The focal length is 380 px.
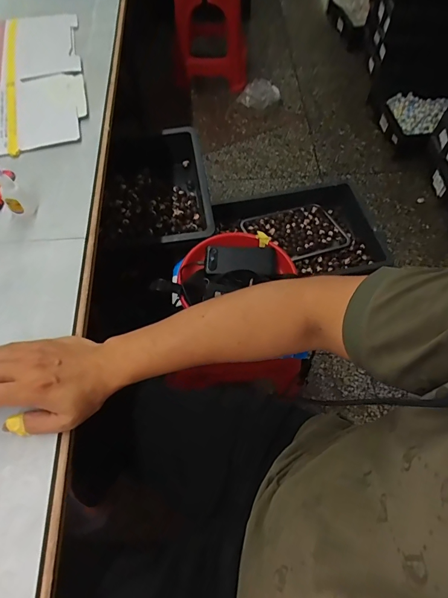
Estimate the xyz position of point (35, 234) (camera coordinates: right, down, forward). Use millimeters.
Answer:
(-269, -92, 541)

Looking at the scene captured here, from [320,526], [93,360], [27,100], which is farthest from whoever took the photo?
[27,100]

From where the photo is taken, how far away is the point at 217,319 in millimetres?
416

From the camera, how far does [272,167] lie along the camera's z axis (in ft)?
5.210

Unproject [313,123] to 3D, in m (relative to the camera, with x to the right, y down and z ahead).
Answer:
(0.403, -0.787, 1.706)

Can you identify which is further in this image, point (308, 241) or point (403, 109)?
point (403, 109)

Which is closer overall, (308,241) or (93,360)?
(93,360)

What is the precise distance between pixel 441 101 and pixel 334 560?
1971 mm

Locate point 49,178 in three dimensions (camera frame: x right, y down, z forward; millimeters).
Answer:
(-272, -188, 592)

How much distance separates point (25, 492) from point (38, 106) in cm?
66.8

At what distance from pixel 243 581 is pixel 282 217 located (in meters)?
1.158

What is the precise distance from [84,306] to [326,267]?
0.952 m

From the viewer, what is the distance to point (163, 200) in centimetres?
107.4

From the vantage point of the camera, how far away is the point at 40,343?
0.427 m

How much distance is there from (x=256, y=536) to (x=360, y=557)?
6.12 inches

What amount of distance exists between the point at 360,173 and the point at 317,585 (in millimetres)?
1534

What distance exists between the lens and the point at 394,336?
1.071ft

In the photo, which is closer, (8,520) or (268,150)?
(8,520)

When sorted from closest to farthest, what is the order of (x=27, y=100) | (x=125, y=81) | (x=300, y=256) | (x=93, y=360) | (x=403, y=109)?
(x=93, y=360), (x=27, y=100), (x=300, y=256), (x=125, y=81), (x=403, y=109)

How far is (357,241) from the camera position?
1.368 metres

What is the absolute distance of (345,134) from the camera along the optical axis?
167.5cm

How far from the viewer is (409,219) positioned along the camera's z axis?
1.449 meters

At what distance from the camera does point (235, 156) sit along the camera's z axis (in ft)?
5.272
